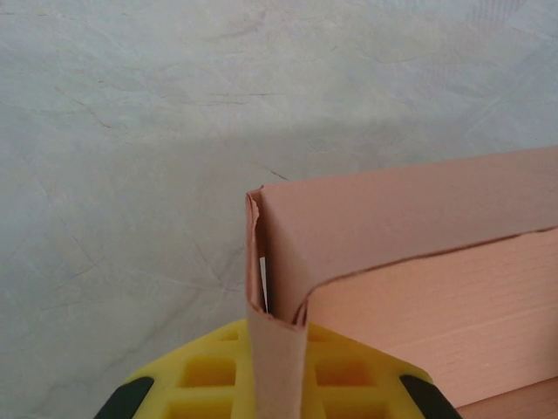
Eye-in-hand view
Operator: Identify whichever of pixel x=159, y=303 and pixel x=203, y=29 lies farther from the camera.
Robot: pixel x=203, y=29
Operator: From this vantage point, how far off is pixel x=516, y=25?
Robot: approx. 36.4 centimetres
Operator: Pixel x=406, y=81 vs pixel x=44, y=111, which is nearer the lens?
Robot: pixel x=44, y=111
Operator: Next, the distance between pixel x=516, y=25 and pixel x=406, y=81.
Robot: approx. 21.4 centimetres
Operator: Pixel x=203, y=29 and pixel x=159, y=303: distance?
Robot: approx. 17.6 centimetres
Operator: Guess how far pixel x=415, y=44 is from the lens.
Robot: approx. 28.9 centimetres
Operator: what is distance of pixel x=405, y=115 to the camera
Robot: approx. 24.3 centimetres
